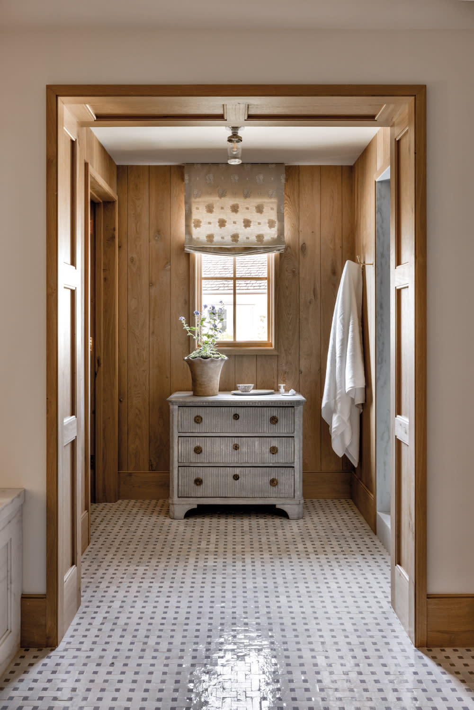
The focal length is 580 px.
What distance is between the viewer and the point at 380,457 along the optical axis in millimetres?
3637

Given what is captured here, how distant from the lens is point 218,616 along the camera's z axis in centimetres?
258

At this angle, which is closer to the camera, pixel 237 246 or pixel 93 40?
pixel 93 40

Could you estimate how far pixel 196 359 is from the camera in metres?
4.03

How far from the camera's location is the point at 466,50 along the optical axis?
231 cm

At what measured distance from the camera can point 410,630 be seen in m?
2.38

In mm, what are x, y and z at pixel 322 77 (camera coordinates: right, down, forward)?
(340, -1106, 2309)

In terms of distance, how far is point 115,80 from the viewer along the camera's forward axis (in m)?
2.31

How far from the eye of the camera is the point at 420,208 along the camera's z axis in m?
2.32

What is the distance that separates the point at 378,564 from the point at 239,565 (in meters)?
0.76

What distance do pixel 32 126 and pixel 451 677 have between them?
2646mm

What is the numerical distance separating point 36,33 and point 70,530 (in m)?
2.10

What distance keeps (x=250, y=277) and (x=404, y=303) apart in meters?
2.08

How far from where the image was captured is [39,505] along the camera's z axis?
7.68 ft

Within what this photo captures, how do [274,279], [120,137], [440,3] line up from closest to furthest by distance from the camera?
[440,3] < [120,137] < [274,279]

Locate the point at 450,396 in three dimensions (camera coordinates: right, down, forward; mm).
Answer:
(865, 170, 2344)

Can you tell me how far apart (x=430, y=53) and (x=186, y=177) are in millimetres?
2308

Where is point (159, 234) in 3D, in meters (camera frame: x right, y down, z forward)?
(-0.59, -0.92, 4.40)

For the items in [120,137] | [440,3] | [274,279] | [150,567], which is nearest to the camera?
[440,3]

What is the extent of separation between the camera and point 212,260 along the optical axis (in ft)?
14.6

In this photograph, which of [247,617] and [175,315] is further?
[175,315]

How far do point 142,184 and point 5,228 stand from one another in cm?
221

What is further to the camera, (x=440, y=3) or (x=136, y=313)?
(x=136, y=313)
